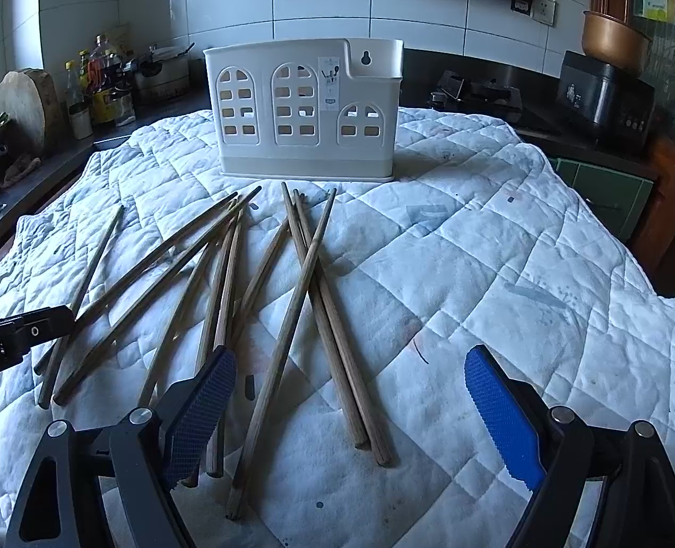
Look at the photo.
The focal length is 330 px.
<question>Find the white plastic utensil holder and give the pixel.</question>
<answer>(304,114)</answer>
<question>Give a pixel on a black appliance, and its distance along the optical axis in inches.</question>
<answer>(604,98), 21.2 inches</answer>
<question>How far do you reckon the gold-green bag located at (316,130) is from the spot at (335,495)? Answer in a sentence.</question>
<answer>I can't answer that: there isn't a gold-green bag in the photo.</answer>
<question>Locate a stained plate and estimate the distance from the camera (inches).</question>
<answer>This photo doesn't show any stained plate.</answer>
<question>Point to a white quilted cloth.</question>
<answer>(482,284)</answer>
